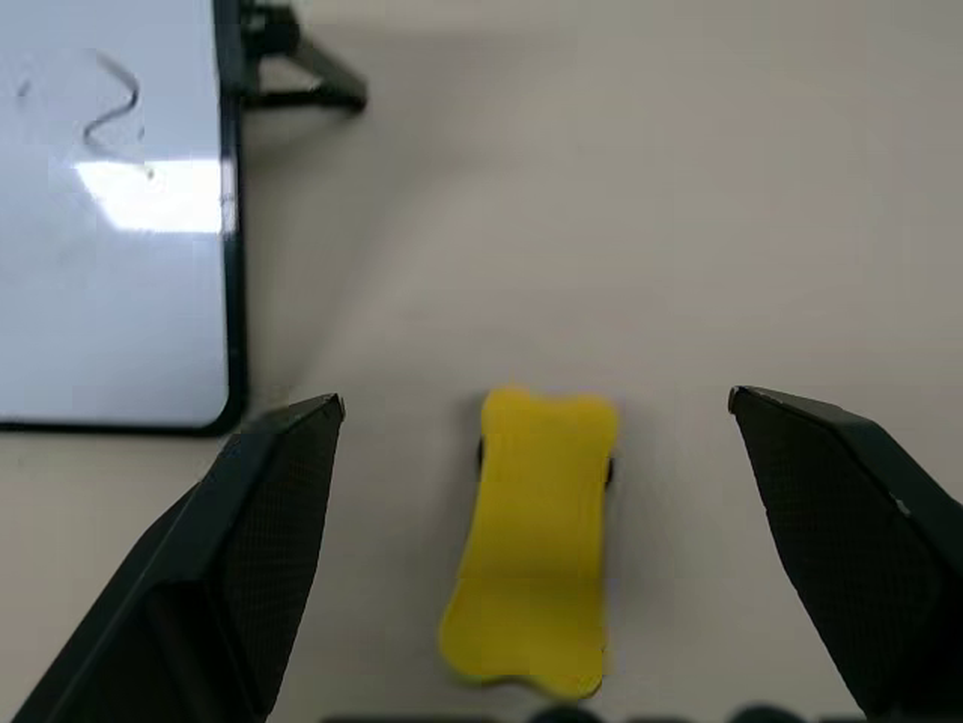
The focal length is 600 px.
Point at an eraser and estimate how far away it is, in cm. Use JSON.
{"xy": [537, 541], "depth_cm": 15.3}
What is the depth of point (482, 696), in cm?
15.5
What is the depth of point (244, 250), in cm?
16.9
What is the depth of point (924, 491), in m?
0.064
